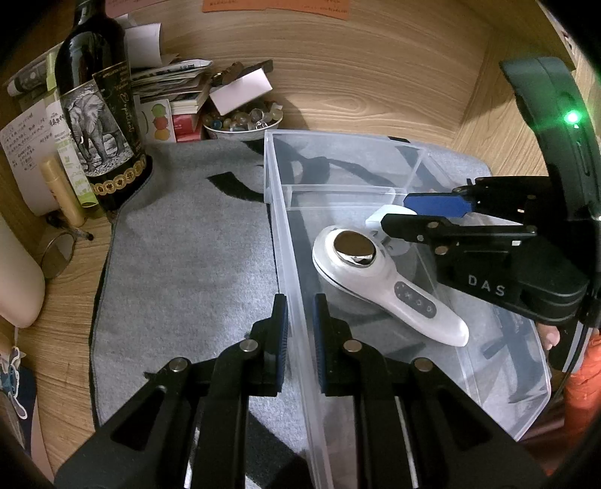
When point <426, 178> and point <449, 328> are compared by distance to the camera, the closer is point <449, 328>.
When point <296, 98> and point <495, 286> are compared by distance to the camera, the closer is point <495, 286>.
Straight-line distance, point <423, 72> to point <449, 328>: 41.9 cm.
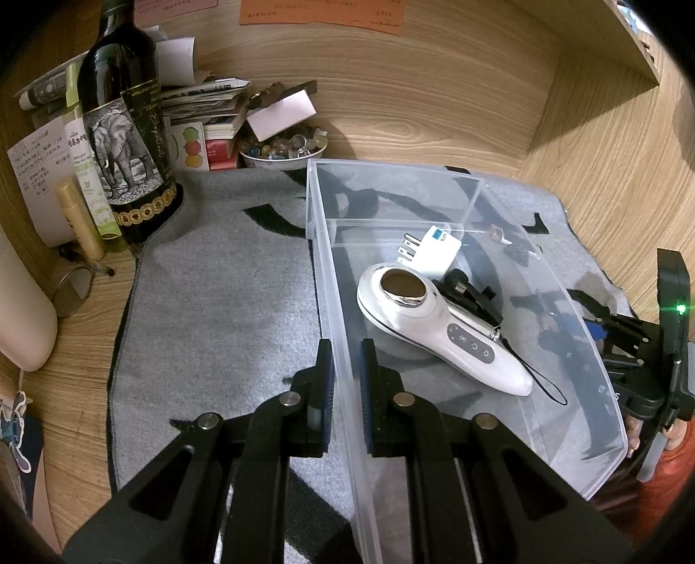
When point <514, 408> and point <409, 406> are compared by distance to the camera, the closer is point <409, 406>.
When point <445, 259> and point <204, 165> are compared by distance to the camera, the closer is point <445, 259>.
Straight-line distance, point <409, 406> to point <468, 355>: 10.5 cm.
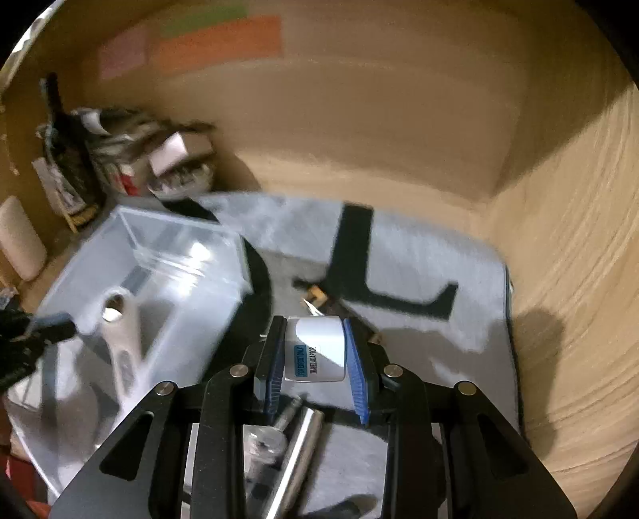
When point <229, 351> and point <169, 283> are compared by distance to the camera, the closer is point <229, 351>.
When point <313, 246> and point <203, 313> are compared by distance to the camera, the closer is point <203, 313>.
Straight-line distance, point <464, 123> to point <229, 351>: 36.7 cm.
